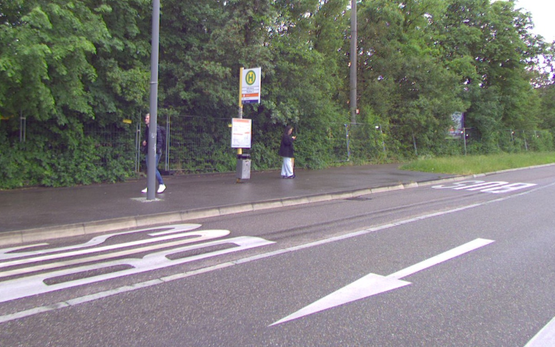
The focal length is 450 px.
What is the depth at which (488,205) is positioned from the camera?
1153cm

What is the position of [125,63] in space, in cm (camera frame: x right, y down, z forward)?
(-478, -332, 1365)

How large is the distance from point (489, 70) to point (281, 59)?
2515 centimetres

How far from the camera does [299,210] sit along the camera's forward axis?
1022cm

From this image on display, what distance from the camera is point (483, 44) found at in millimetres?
36000

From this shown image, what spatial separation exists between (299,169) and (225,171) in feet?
12.5

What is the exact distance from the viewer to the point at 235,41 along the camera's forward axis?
15116mm

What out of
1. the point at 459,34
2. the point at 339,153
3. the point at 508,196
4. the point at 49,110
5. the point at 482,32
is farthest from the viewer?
the point at 482,32

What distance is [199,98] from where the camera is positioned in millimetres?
14839

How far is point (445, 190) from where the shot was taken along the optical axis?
14.3m

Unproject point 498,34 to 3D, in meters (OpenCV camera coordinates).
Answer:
(16.30, -10.01, 35.66)

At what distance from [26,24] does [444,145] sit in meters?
26.0

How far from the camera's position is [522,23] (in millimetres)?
38534

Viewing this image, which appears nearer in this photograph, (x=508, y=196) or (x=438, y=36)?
(x=508, y=196)

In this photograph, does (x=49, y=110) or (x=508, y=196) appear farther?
(x=508, y=196)

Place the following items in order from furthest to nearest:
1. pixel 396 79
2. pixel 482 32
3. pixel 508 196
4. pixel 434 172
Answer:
1. pixel 482 32
2. pixel 396 79
3. pixel 434 172
4. pixel 508 196

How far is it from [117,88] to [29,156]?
2.90m

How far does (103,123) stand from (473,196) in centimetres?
1048

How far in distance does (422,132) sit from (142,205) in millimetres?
22027

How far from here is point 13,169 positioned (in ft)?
34.8

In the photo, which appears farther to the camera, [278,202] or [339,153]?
[339,153]

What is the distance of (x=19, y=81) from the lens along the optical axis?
917 cm

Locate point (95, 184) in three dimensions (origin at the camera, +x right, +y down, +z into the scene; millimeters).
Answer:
(-5008, 313, 12086)
